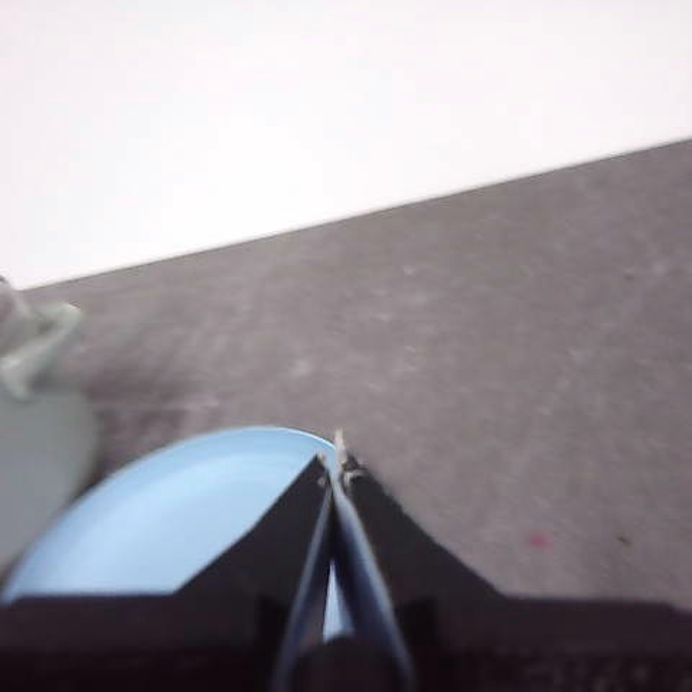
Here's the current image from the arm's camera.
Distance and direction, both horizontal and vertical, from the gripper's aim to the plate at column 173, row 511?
96 millimetres left, then 162 millimetres down
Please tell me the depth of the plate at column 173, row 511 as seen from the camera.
390 millimetres
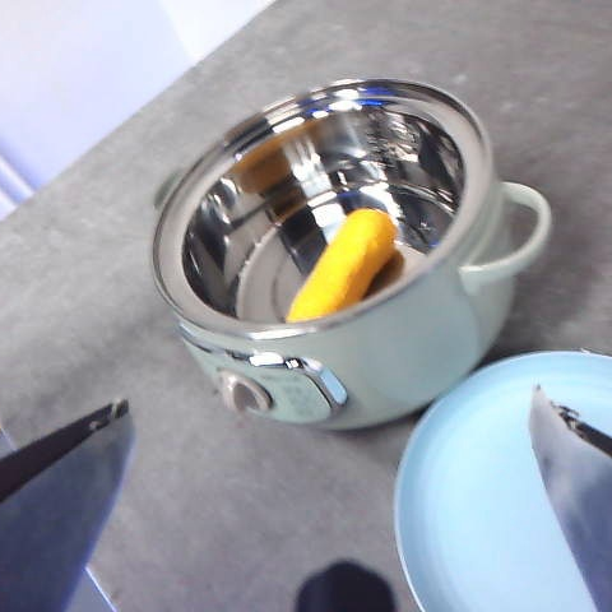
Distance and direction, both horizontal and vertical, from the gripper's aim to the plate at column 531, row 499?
118 millimetres right, then 164 millimetres down
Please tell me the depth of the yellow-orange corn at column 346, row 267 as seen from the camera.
401 millimetres
